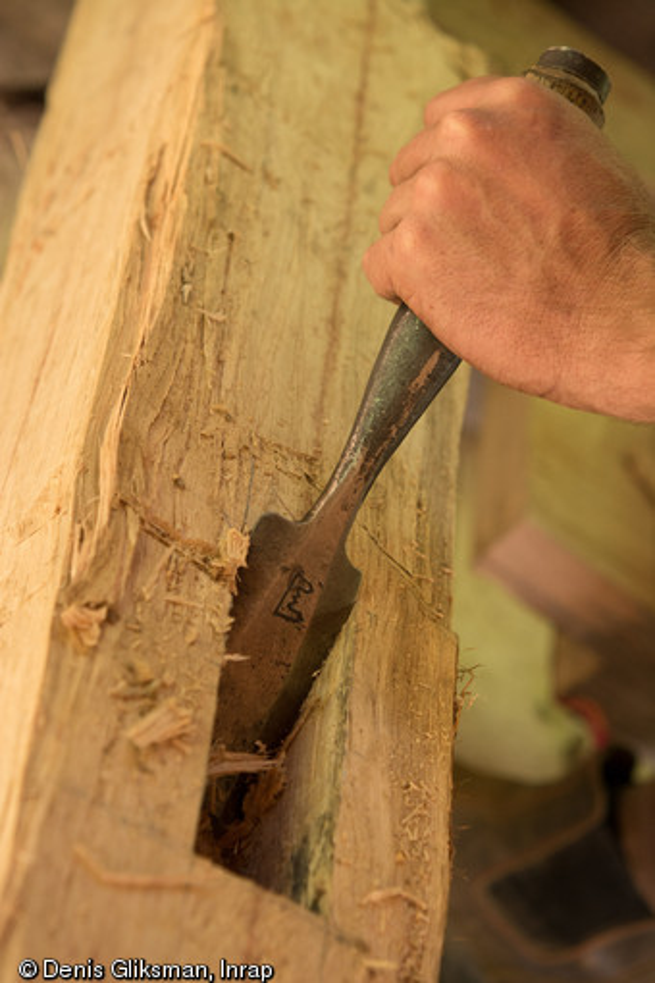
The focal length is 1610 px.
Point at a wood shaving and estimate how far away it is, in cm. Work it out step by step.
Pixel: (239, 764)
Edge pixels: (209, 764), (280, 762)
Apparent size = √((280 - 209)² + (764 - 762)²) = 71 px
Actual size ≈ 3.0 cm
Depth = focal length · actual size / apparent size = 1610 · 3.0 / 71 = 68.0 cm
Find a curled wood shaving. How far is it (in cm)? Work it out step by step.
Pixel: (160, 725)
Edge pixels: (128, 739), (189, 712)
Apparent size = √((189 - 128)² + (739 - 712)²) = 67 px
Actual size ≈ 2.7 cm
Depth = focal length · actual size / apparent size = 1610 · 2.7 / 67 = 64.9 cm
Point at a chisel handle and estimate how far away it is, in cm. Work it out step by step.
Pixel: (419, 345)
Edge pixels: (314, 515), (584, 56)
Apparent size = √((584 - 314)² + (515 - 56)²) = 533 px
Actual size ≈ 23.9 cm
Depth = focal length · actual size / apparent size = 1610 · 23.9 / 533 = 72.2 cm
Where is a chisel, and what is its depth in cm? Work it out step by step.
Pixel: (313, 546)
Edge pixels: (220, 743), (573, 54)
Apparent size = √((573 - 220)² + (743 - 54)²) = 774 px
Actual size ≈ 34.0 cm
Depth = focal length · actual size / apparent size = 1610 · 34.0 / 774 = 70.7 cm
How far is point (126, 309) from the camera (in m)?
0.761
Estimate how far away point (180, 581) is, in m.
0.677
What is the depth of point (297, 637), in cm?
70.6
